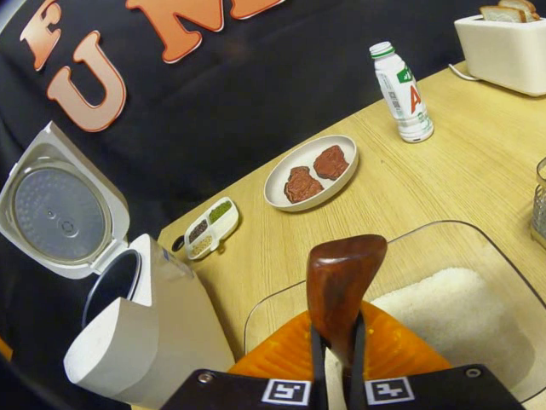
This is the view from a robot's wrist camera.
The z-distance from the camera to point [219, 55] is 0.563 metres.
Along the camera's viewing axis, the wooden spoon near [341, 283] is 0.090 metres out.
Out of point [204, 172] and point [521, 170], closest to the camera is point [521, 170].
